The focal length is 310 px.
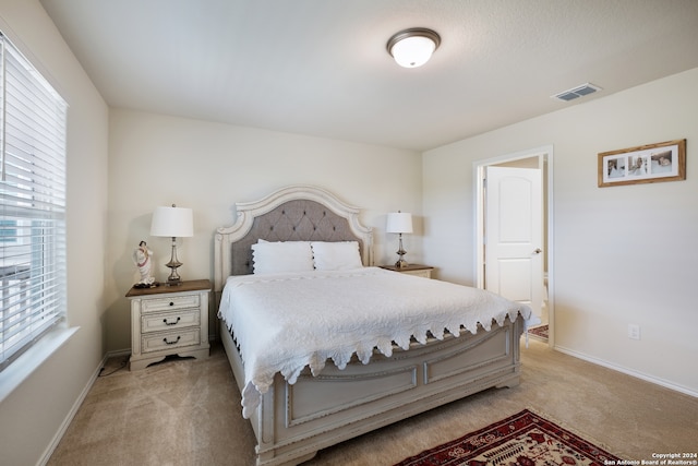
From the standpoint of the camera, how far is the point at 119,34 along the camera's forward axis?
1.86 meters

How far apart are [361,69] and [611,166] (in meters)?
2.32

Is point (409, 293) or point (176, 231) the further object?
point (176, 231)

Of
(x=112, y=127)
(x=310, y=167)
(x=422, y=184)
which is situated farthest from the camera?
(x=422, y=184)

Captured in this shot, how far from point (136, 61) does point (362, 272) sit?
8.46ft

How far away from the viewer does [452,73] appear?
2.31 metres

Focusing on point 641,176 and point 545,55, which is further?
point 641,176

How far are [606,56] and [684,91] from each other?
796mm

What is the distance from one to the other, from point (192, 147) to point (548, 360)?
4.09 m

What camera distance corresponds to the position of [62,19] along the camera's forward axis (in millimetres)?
1728

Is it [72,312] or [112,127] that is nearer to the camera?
[72,312]

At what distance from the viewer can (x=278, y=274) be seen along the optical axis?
3.07m

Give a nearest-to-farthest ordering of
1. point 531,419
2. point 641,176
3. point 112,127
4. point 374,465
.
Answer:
point 374,465 < point 531,419 < point 641,176 < point 112,127

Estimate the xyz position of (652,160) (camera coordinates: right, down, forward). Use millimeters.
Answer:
(2417, -573, 2449)

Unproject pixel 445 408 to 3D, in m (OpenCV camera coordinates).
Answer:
(0.65, 1.18, 2.07)

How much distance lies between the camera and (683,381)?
2.30m

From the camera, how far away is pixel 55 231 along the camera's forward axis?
187cm

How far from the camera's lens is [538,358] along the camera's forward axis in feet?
9.43

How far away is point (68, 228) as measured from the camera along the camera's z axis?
1.98m

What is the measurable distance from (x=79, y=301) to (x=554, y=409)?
3.33m

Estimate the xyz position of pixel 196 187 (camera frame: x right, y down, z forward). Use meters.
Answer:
(-1.63, -0.49, 3.30)

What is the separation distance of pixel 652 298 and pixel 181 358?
405cm

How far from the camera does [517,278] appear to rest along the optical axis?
398cm
